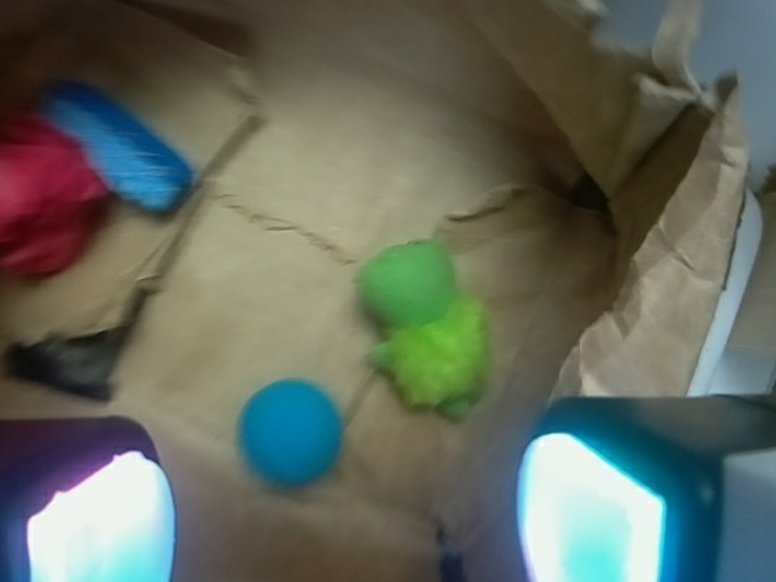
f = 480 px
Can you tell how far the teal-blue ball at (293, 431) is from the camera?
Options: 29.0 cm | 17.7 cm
17.7 cm
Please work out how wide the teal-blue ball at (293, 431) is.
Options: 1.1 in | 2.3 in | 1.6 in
1.6 in
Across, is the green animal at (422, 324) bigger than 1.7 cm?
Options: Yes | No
Yes
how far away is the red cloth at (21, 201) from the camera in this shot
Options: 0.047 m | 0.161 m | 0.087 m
0.161 m
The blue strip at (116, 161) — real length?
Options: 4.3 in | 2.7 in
2.7 in
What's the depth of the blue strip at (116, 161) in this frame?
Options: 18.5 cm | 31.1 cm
18.5 cm
